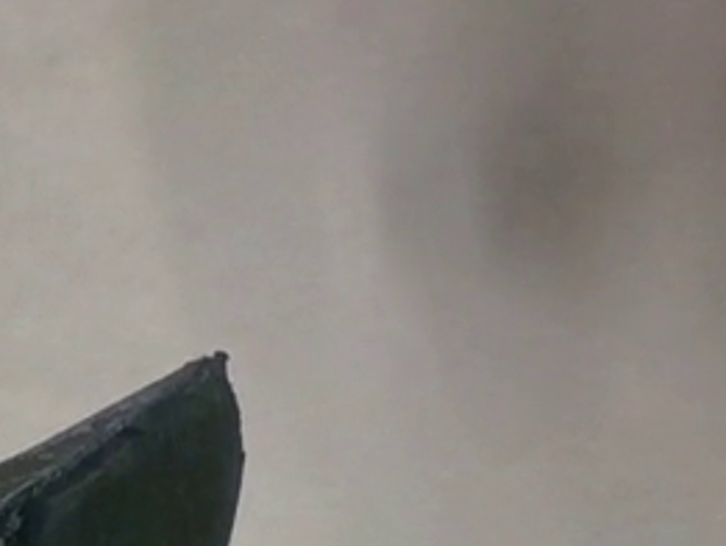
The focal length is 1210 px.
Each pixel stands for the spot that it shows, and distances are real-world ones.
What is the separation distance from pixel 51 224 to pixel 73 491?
12.0 cm

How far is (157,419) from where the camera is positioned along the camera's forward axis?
0.415ft

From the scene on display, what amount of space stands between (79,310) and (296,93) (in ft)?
0.213

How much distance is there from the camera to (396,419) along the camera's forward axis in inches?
8.05

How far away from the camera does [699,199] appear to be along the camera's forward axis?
0.545ft

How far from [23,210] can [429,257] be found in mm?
77

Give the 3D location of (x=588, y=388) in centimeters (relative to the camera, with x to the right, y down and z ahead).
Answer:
(3.5, 1.8, 18.7)

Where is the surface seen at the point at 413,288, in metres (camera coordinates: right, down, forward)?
(0.008, 0.002, 0.192)

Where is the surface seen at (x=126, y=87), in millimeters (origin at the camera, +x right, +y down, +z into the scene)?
(-36, -30, 203)

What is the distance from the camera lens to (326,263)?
198 millimetres

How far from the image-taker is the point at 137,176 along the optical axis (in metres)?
0.209

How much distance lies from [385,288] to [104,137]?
2.09 inches

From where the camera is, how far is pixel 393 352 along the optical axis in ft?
0.654

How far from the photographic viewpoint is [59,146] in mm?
214

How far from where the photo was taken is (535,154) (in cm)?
17.3

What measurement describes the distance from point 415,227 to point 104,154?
5.6 cm

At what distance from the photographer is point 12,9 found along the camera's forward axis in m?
0.207

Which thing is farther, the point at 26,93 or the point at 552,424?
the point at 26,93

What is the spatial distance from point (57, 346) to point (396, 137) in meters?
0.085
